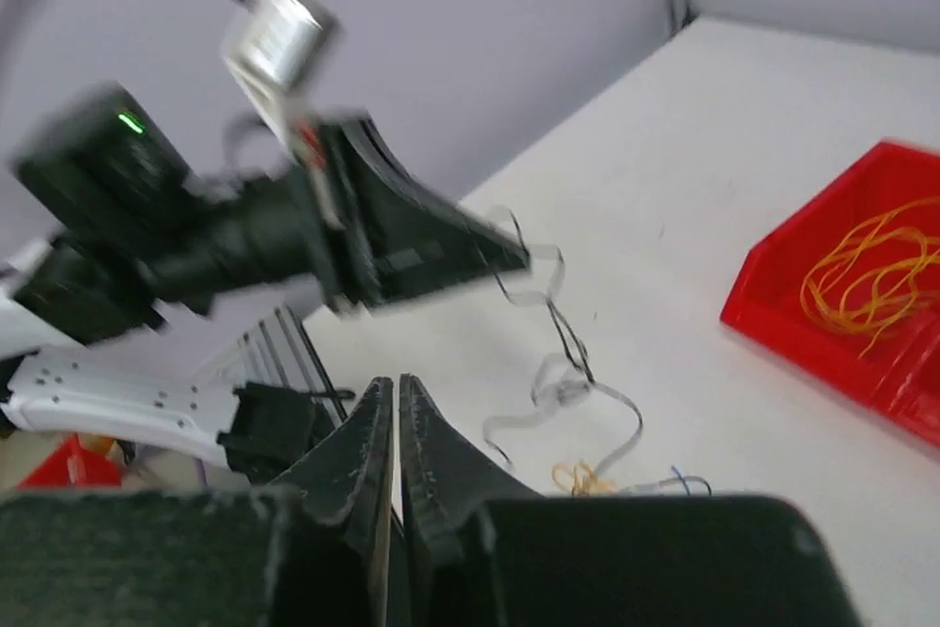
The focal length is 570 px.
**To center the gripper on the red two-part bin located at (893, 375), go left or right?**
The red two-part bin located at (893, 375)? right.

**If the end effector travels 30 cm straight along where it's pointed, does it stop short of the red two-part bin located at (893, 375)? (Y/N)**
N

